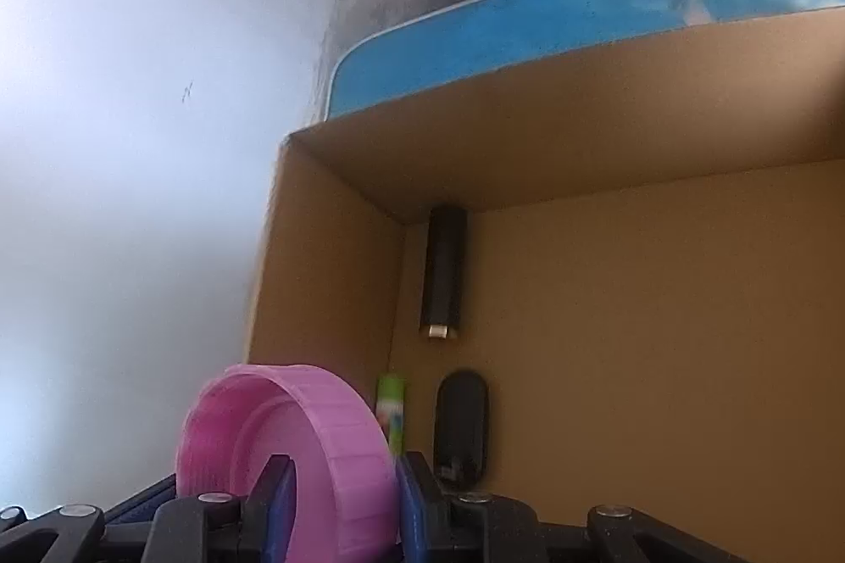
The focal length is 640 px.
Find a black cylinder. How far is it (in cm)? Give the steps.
Pixel: (442, 271)
Edges: (438, 340), (451, 205)
Apparent span = √((451 − 438)² + (340 − 205)²) = 136 px
Actual span ≈ 7.7 cm
Distance from the camera = focal length × actual span ÷ apparent span = 640 × 7.7 ÷ 136 = 36.2 cm
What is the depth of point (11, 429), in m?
0.704
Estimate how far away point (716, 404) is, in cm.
25.1
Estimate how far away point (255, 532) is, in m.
0.093
